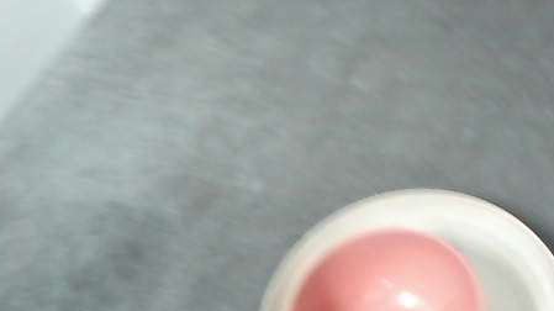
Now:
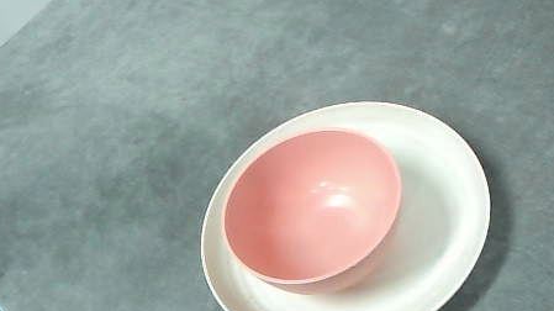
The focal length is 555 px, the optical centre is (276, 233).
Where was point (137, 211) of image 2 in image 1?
[107, 297]
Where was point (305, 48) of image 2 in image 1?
[238, 121]
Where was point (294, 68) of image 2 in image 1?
[231, 140]
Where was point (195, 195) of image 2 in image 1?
[157, 273]
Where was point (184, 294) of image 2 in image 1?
out of view
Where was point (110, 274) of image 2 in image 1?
out of view
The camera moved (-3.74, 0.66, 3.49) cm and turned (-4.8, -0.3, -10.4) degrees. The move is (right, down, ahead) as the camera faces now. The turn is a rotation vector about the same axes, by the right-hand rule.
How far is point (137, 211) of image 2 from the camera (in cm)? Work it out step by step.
Same point in image 1: (107, 297)
Lens distortion: small
Without the rotation = (107, 297) rotated by (4.8, 0.3, 10.4) degrees = (106, 219)
Disparity in x = 106 - 137 = -31 px
Pixels from centre = 106 - 276 = -170 px
Depth = (focal length · move right - pixels from centre · move ahead) / disparity = (555 · (-3.74) - (-170) · 3.49) / (-31) = (-2075.7 - (-593.3)) / (-31) = -1482.4 / (-31) = 47.8 cm
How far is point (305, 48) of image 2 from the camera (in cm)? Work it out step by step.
Same point in image 1: (238, 121)
Lens distortion: small
Without the rotation = (238, 121) rotated by (4.8, 0.3, 10.4) degrees = (266, 67)
Disparity in x = 266 - 305 = -39 px
Pixels from centre = 266 - 276 = -10 px
Depth = (focal length · move right - pixels from centre · move ahead) / disparity = (555 · (-3.74) - (-10) · 3.49) / (-39) = (-2075.7 - (-34.9)) / (-39) = -2040.8 / (-39) = 52.3 cm
